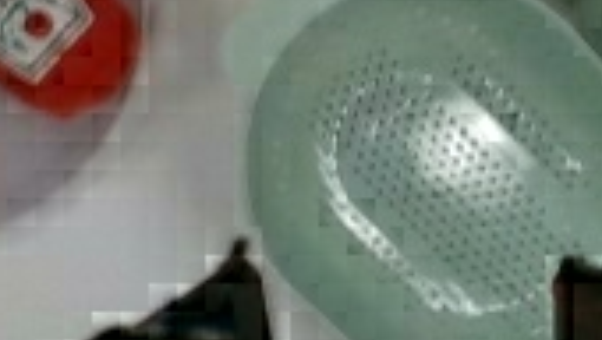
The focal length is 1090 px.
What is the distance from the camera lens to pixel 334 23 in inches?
20.63

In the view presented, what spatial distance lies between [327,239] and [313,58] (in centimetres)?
8.8

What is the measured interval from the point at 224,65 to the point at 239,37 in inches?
0.66

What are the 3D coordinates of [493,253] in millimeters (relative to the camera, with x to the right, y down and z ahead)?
(93, 40, 542)

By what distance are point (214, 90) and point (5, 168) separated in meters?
0.12

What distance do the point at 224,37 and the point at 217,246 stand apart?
0.362 ft

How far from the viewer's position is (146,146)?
0.57m

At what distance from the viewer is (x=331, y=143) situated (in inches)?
21.09

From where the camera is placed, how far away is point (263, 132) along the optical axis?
528 millimetres

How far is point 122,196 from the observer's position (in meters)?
0.57

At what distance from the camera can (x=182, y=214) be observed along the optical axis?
57.4cm

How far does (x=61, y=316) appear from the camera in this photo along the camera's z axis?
0.57 m

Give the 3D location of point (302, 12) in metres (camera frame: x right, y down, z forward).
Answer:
(0.001, -0.084, 0.577)

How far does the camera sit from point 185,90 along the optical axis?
0.57m
